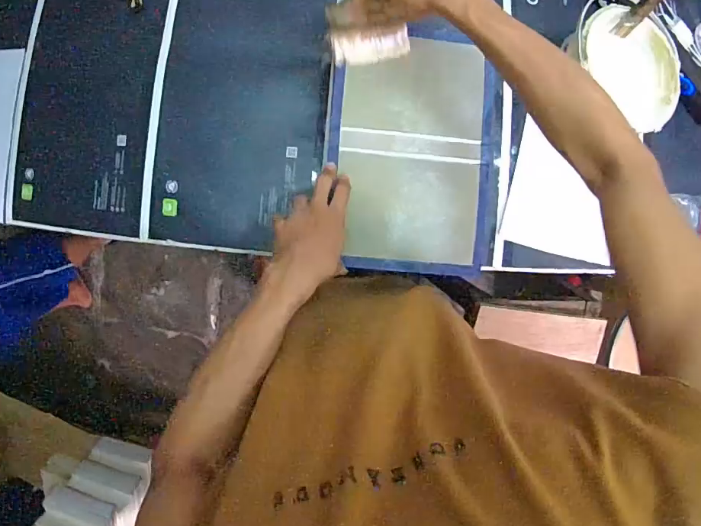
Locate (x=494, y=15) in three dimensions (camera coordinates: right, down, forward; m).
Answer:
(0.138, -0.226, 0.379)

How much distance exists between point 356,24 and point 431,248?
0.32 m

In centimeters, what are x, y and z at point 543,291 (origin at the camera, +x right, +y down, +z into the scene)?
(73.6, 12.8, 168.8)

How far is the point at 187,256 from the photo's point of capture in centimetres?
153.1

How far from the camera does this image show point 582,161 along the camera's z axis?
1.182ft

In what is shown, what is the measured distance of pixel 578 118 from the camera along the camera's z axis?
0.35 meters

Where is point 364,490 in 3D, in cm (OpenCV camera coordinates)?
(1.0, 14.7, 27.5)

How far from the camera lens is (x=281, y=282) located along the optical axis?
469 millimetres

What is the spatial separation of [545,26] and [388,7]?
41.0 cm

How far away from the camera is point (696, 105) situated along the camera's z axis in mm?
734

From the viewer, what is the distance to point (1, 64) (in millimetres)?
667

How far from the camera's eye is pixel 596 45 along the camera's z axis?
0.57 m

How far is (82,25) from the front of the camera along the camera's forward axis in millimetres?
664

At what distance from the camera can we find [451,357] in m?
0.42
